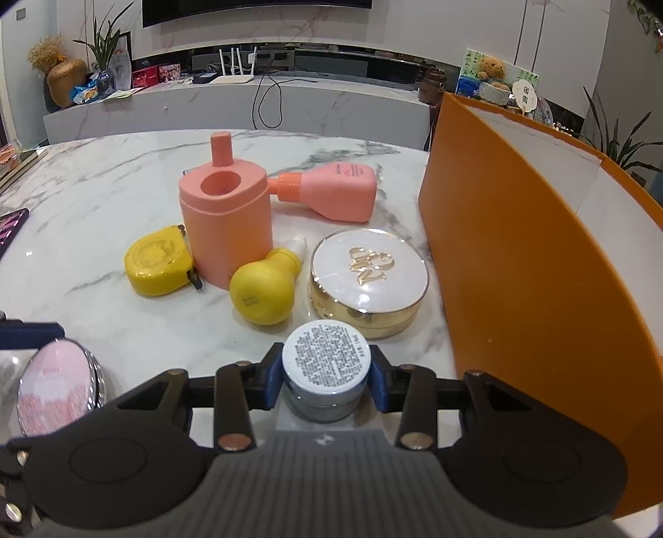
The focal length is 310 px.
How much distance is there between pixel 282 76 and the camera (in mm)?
1217

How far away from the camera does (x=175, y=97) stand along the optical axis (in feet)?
3.895

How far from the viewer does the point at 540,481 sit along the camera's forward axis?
0.121ft

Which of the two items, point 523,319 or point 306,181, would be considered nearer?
point 523,319

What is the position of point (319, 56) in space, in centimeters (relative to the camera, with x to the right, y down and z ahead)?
(-4.1, -107.1, 122.3)

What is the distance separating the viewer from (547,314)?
0.088 metres

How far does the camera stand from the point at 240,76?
1.193 m

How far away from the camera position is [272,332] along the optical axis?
0.577 ft

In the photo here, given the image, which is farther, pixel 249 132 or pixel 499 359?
pixel 249 132

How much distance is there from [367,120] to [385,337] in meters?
1.201

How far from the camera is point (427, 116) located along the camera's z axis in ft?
3.571

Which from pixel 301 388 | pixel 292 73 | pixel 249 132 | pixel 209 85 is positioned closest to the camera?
pixel 301 388

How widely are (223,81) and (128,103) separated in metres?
0.606

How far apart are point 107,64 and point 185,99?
2.553 feet

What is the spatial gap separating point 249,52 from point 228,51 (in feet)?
0.394

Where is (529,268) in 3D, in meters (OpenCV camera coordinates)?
(0.079, -0.004, 0.104)

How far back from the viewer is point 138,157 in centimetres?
35.6

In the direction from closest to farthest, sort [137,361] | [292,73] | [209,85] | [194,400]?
[194,400], [137,361], [209,85], [292,73]

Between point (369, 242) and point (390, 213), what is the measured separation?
108 millimetres

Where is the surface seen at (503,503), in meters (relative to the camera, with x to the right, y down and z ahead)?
(0.030, 0.038, 0.036)

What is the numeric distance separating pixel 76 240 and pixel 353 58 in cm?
146.3

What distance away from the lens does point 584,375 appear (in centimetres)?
6.3

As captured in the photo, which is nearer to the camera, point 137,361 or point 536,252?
point 536,252
